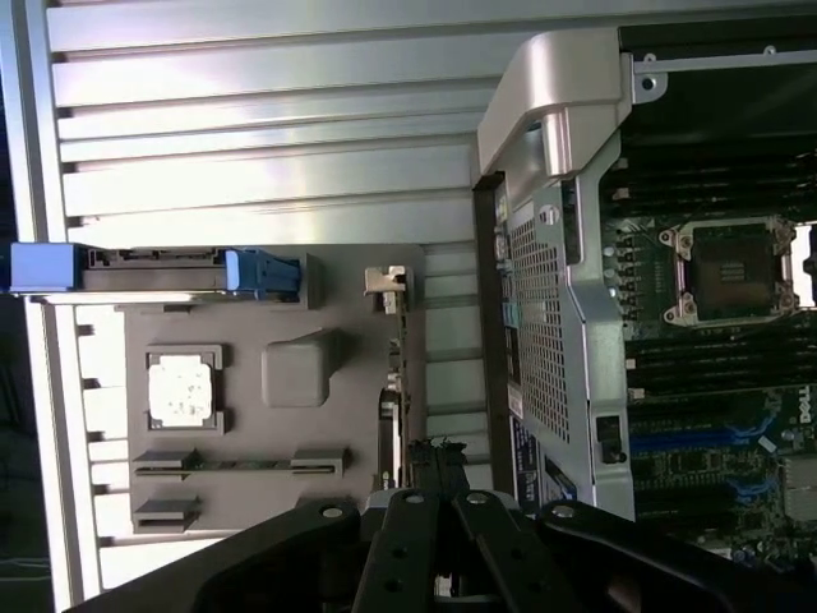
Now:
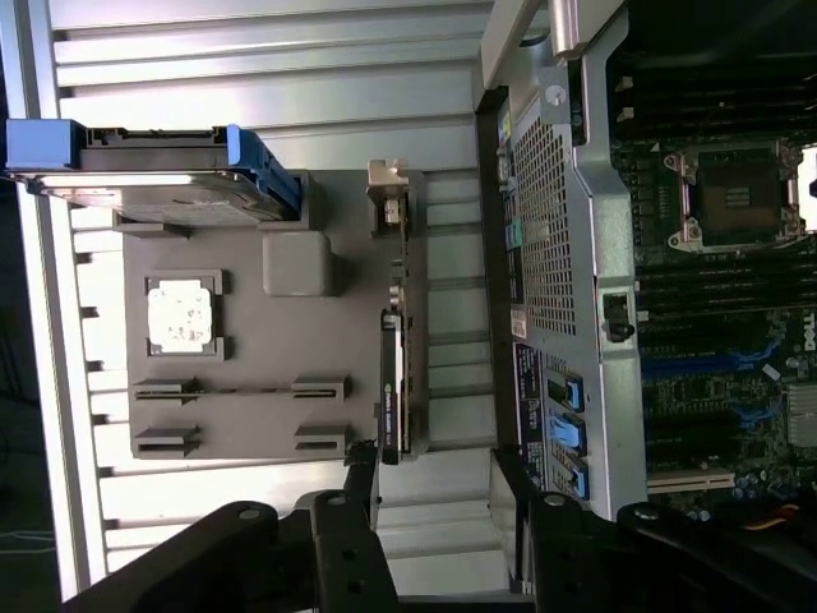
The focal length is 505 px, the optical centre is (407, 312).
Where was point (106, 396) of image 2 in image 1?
[107, 466]
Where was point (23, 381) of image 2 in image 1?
[24, 407]
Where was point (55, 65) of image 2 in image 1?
[59, 142]
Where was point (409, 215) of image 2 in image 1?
[406, 299]
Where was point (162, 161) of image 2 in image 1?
[163, 282]
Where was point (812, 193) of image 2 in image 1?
[805, 269]
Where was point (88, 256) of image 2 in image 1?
[90, 327]
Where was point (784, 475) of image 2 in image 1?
[781, 546]
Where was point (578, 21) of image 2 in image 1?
[571, 151]
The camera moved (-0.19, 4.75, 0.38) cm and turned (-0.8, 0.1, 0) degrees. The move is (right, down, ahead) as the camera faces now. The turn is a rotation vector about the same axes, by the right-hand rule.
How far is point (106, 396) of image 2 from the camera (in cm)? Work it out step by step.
Same point in image 1: (107, 466)
Lens distortion: small
Without the rotation = (107, 466) rotated by (0.8, -0.1, 0) degrees = (107, 458)
Disparity in y = 458 - 396 = 62 px
Pixels from centre = 458 - 312 = 146 px
Depth = (focal length * move down - pixels from centre * move ahead) / disparity = (505 * 4.75 - 146 * 0.38) / 62 = (2398.75 - 55.48) / 62 = 2343.27 / 62 = 37.8 cm
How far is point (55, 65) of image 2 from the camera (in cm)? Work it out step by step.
Same point in image 1: (59, 142)
Lens distortion: small
Without the rotation = (59, 142) rotated by (0.8, -0.1, 0) degrees = (56, 134)
Disparity in y = 134 - 65 = 69 px
Pixels from centre = 134 - 312 = -178 px
Depth = (focal length * move down - pixels from centre * move ahead) / disparity = (505 * 4.75 - (-178) * 0.38) / 69 = (2398.75 - (-67.64)) / 69 = 2466.39 / 69 = 35.7 cm
